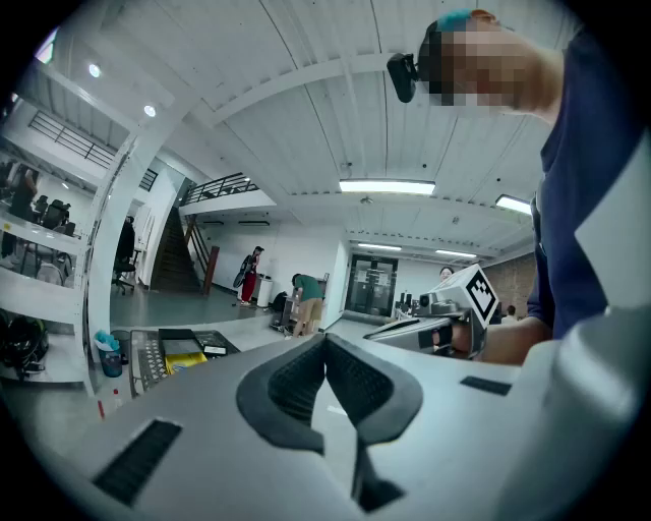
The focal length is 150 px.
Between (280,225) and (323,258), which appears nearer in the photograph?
(323,258)

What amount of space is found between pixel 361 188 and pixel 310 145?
90.0 centimetres

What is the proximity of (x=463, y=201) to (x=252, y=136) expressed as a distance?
349.8 centimetres

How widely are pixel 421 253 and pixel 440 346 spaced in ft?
18.12

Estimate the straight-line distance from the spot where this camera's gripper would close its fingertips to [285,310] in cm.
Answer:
385.1

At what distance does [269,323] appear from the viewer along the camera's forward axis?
314.4cm

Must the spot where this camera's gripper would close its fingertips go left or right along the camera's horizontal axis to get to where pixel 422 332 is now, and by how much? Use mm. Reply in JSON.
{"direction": "right", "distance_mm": 98}

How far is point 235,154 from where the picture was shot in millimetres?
1742

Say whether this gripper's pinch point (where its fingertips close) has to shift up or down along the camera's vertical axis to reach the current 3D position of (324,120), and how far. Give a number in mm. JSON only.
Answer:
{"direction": "up", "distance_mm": 1604}

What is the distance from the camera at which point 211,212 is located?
3.97 meters

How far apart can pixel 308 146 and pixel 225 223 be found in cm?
510.1

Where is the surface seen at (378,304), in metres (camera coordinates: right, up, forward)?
(2.097, -1.781, 5.611)

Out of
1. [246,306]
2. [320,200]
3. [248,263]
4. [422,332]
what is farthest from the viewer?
[248,263]

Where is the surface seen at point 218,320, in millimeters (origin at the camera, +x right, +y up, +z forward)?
(-1669, -967, 2042)

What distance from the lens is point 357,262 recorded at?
6.21 m

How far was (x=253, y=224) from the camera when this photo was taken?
421.3 cm

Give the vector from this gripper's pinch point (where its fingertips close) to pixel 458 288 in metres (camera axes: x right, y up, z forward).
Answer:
(0.152, 0.018, 0.038)

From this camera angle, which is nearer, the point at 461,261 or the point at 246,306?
the point at 246,306

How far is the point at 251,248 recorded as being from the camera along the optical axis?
4.68 meters

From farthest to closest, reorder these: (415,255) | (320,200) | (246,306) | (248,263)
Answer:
(415,255) > (248,263) > (246,306) > (320,200)

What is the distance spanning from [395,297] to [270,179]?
17.696 feet

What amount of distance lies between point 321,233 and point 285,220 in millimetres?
1276

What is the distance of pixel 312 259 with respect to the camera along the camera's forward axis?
158.15 inches

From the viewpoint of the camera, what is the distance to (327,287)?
12.305ft

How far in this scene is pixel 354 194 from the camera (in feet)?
8.79

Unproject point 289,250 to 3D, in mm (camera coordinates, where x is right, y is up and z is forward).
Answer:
(-993, 222, 4280)

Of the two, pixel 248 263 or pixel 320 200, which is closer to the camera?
pixel 320 200
